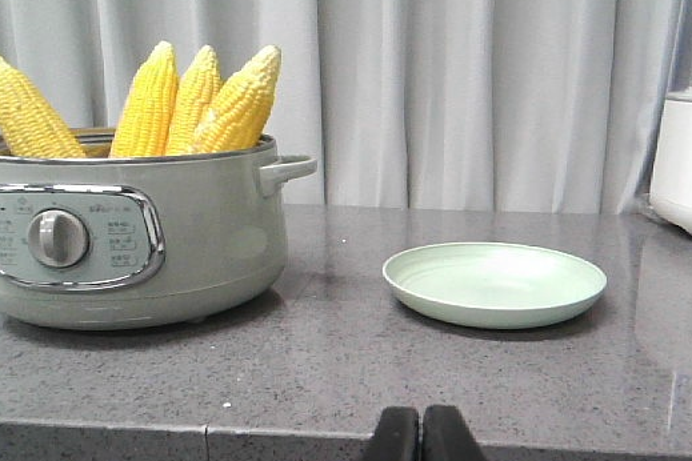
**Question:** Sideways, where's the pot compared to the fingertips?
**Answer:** I'd say 19.6 cm to the left.

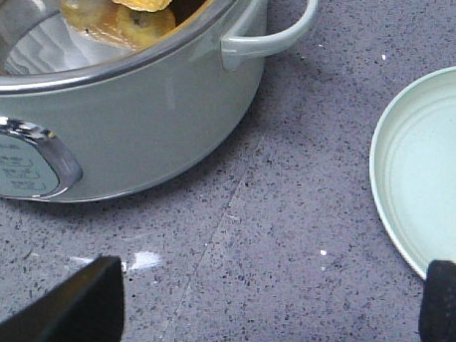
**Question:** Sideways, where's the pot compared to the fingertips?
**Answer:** I'd say 9.6 cm to the left.

